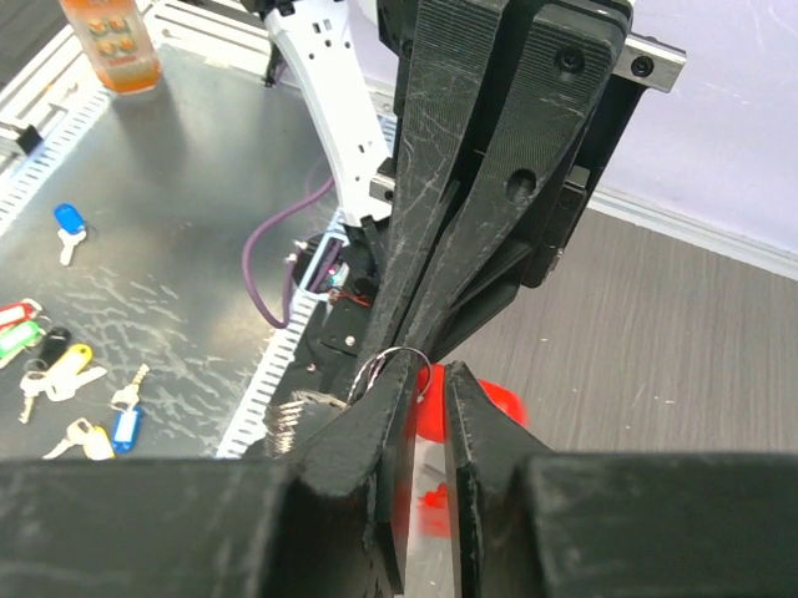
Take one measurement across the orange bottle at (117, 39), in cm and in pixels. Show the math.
Physical span ≈ 7.5 cm
Edges: (85, 52), (144, 29)
Apparent span = √((144 − 85)² + (52 − 29)²) = 63 px
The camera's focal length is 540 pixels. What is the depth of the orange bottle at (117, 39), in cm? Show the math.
Distance = focal length × physical span ÷ apparent span = 540 × 7.5 ÷ 63 = 64.3 cm
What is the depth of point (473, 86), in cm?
14.1
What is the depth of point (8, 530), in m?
0.03
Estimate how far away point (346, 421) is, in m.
0.10
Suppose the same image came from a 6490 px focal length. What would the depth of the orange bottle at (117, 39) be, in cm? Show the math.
Distance = focal length × physical span ÷ apparent span = 6490 × 7.5 ÷ 63 = 772.6 cm
